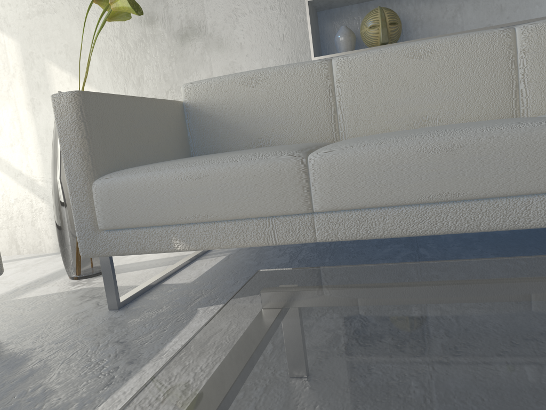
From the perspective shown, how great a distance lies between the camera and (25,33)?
2.16 metres

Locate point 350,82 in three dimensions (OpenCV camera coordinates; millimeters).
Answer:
(260, -411, 1587)

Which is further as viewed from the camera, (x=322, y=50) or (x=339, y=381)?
(x=322, y=50)

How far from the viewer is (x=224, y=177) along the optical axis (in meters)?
1.11

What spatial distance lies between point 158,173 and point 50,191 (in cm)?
135

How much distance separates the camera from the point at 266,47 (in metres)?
1.88

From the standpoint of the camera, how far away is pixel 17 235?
92.7 inches

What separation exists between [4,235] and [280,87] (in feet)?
5.43

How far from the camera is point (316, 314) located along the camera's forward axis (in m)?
0.56

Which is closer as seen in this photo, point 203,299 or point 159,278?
point 203,299

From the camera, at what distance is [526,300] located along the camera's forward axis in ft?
1.71

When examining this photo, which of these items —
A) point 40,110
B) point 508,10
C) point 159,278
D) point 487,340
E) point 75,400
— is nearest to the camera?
point 487,340

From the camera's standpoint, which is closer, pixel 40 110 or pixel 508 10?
pixel 508 10

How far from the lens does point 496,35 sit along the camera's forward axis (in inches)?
57.2

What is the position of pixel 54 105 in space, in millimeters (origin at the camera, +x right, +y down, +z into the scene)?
(-564, -256, 1219)

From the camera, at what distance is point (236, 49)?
1914 millimetres

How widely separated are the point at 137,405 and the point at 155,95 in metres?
1.80

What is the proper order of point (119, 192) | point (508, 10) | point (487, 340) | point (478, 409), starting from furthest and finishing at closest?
1. point (508, 10)
2. point (119, 192)
3. point (487, 340)
4. point (478, 409)

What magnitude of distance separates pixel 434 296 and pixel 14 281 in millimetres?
1716

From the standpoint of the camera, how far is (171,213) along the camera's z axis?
45.7 inches

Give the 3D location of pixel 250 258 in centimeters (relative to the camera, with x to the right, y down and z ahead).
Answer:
(-8, 19, 167)

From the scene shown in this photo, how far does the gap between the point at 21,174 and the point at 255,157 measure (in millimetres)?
1672

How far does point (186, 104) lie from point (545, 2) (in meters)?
1.41
